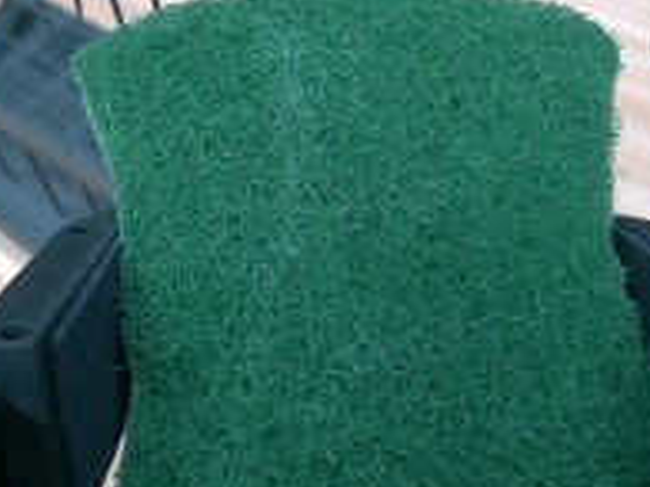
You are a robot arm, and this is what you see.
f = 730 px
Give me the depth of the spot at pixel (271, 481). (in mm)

about 75 millimeters

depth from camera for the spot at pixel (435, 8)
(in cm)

about 9.2 centimeters

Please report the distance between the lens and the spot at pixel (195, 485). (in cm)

about 7.6 centimeters

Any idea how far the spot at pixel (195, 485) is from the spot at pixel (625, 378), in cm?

about 4.8 centimeters

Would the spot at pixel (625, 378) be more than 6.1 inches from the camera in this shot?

no

